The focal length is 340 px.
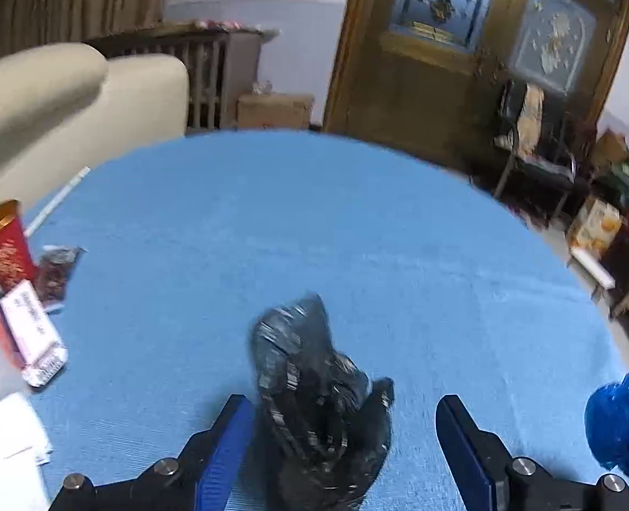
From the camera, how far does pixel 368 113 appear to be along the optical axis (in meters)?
2.374

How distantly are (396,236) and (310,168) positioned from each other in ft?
0.660

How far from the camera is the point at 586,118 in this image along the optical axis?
76.34 inches

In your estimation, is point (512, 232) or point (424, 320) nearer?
point (424, 320)

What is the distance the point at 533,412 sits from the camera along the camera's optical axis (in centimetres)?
20.7

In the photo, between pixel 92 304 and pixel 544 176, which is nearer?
pixel 92 304

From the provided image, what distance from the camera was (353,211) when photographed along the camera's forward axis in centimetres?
41.6

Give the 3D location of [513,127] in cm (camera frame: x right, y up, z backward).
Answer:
(127.2, 91.7, -183.3)

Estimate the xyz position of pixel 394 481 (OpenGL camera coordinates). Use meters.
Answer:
(0.047, -0.133, -0.162)

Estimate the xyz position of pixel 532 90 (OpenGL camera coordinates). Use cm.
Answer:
(153.4, 130.9, -187.1)

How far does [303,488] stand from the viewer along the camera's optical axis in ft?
0.378

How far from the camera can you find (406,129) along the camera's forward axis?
241.0cm

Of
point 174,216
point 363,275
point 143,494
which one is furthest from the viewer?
point 174,216

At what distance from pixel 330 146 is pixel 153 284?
0.448 metres

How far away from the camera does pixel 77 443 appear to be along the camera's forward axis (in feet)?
0.491

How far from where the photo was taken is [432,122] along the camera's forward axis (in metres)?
2.337

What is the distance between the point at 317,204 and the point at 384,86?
2232 millimetres

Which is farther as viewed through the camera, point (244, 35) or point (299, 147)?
point (244, 35)

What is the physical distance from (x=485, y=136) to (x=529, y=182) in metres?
0.547

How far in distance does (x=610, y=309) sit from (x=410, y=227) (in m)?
1.864

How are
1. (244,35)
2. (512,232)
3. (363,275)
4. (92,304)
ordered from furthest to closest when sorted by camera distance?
(244,35) → (512,232) → (363,275) → (92,304)

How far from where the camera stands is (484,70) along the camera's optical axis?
6.525ft

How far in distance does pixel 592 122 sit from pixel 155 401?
317.3cm
